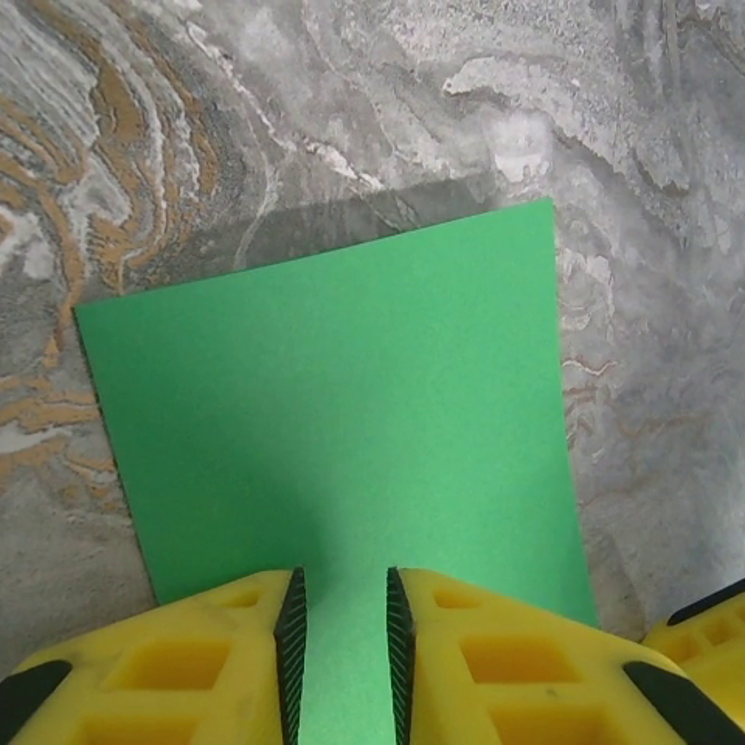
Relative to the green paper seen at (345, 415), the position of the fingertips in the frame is lower.
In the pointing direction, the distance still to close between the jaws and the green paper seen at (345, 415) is 2.0cm.
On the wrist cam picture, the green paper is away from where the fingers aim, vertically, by 2.2cm up.
